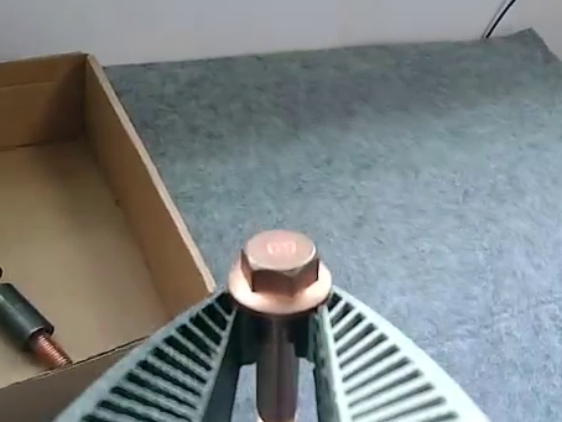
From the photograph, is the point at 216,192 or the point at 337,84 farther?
the point at 337,84

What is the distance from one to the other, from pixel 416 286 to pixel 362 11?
24.5cm

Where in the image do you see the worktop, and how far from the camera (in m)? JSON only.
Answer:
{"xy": [454, 185], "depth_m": 0.395}

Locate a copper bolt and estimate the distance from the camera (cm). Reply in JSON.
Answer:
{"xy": [280, 269], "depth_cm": 10.6}

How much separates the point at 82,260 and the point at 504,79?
40.1cm

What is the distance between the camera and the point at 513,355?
0.31 m

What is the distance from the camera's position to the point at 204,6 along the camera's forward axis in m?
0.40

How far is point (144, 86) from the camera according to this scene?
0.39 meters

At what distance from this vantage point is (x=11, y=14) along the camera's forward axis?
0.36 meters

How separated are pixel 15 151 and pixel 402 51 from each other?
33.0cm

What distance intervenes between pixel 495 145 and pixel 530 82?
0.399ft

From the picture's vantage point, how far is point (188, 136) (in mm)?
366

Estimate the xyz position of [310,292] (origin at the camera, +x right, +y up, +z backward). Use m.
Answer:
(0.006, -0.016, -0.109)

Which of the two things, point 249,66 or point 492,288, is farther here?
point 249,66

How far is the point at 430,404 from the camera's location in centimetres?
9.0

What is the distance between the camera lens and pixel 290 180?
36.4 cm

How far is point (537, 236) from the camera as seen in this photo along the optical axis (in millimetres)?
379

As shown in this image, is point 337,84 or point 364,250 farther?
point 337,84

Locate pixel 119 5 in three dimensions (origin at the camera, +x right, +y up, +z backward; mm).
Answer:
(-109, 139, -379)
